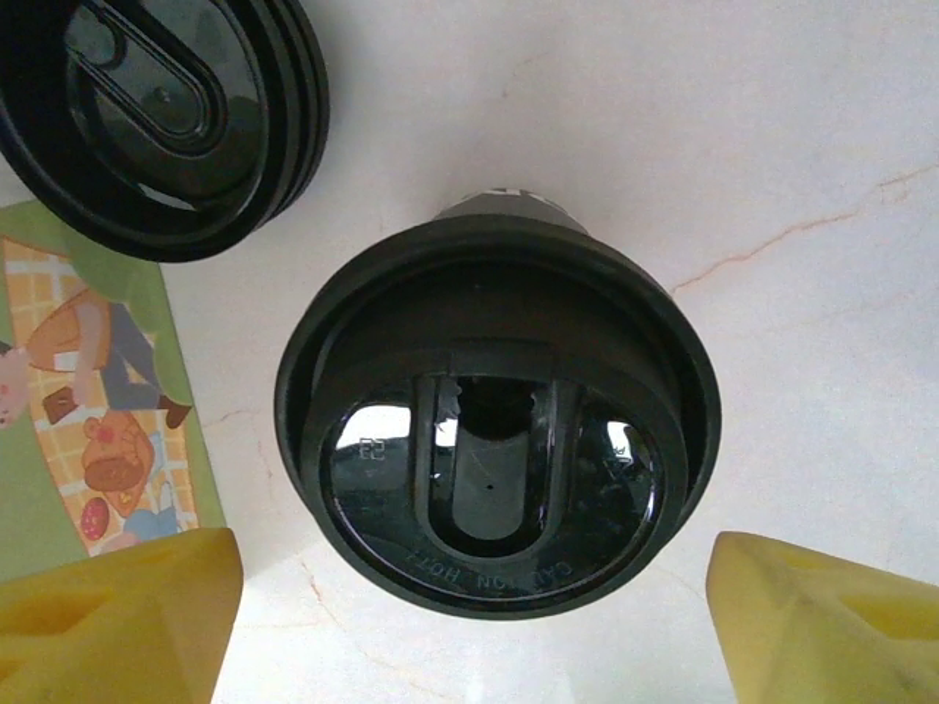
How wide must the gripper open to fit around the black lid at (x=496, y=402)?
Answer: 7.8 centimetres.
